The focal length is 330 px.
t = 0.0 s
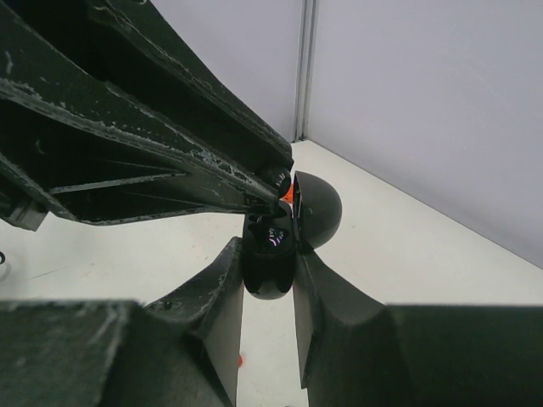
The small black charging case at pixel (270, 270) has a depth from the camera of 119 mm.
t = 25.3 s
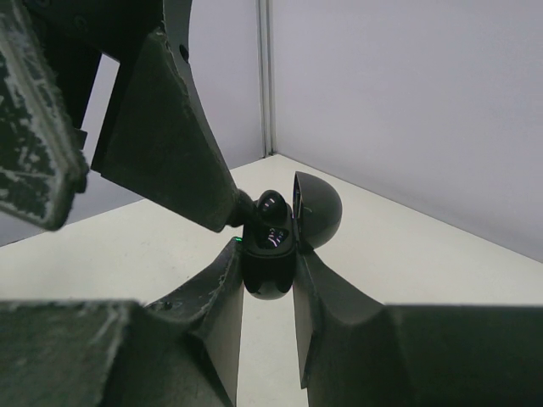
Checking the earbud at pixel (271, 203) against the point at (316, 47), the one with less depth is the earbud at pixel (271, 203).
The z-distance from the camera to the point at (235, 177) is 801 mm.
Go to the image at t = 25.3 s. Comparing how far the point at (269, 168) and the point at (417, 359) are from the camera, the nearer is the point at (417, 359).
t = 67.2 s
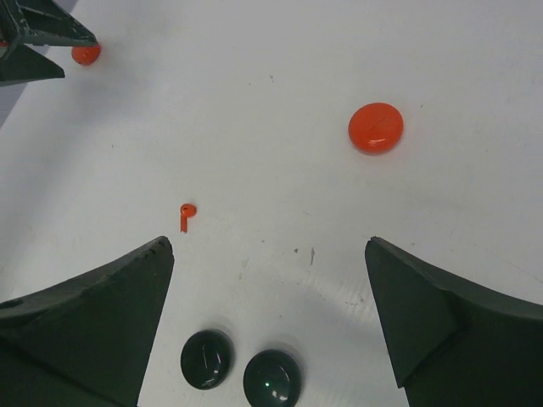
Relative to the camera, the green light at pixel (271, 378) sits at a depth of 259 mm.
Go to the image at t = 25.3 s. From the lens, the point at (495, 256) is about 518 mm away.
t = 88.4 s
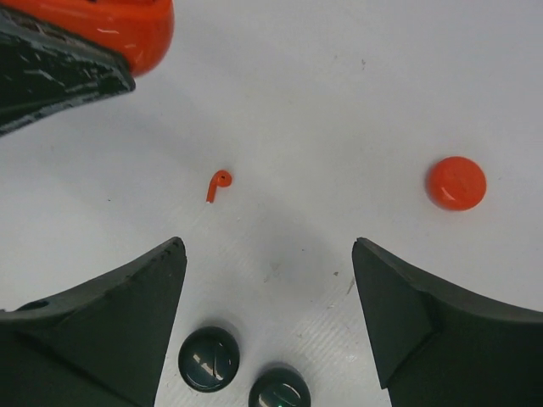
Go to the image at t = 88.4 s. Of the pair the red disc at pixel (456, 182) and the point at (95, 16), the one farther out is the red disc at pixel (456, 182).
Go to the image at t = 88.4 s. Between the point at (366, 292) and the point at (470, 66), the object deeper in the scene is the point at (470, 66).
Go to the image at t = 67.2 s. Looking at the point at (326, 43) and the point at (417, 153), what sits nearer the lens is the point at (417, 153).
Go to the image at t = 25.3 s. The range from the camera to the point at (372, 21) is 614 mm.
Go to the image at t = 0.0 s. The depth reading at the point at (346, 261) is 505 mm.
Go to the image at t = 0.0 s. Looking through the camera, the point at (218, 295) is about 83 mm away.
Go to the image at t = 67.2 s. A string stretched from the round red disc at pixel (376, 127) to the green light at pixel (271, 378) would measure 231 mm.
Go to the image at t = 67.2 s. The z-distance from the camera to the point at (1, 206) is 499 mm.
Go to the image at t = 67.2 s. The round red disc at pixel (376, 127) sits 297 mm from the camera.
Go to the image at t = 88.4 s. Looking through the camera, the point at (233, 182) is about 302 mm away.
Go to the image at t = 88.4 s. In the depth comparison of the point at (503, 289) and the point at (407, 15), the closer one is the point at (503, 289).
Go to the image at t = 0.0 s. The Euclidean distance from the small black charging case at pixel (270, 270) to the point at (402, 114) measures 639 mm.
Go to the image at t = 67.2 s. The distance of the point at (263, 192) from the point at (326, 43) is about 188 mm.
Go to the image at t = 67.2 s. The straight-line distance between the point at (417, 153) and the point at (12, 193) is 565 mm.
